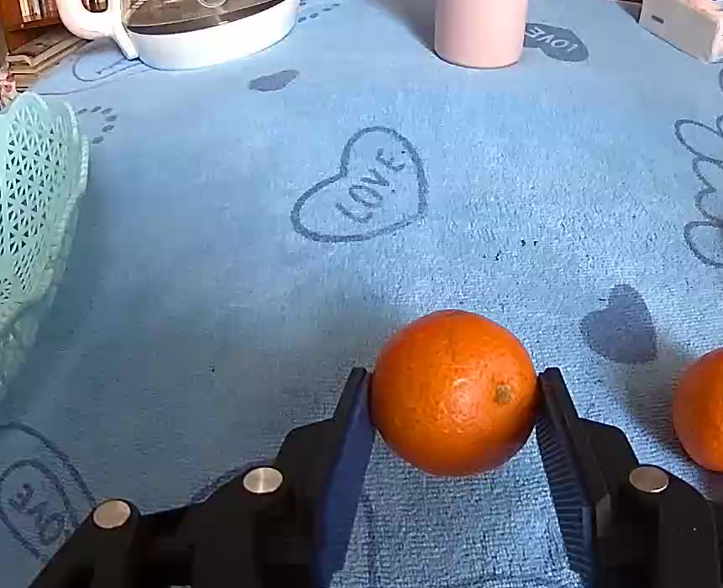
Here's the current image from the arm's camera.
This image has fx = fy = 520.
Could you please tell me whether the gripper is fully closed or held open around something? Held open around an object
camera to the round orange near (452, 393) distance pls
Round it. about 4 inches
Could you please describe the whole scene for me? A black two-fingered gripper is holding an orange fruit above a blue cloth decorated with hearts and the word "LOVE". Another orange fruit is partly visible at the right edge, and a mint-green perforated basket is at the left. Along the back are a white-based container with a handle, a pink cylindrical object and part of a pale box.
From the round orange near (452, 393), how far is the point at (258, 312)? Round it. about 4 inches
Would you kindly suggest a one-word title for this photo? Grasp
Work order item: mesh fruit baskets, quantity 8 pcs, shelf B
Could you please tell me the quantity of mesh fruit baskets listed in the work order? 8 pcs
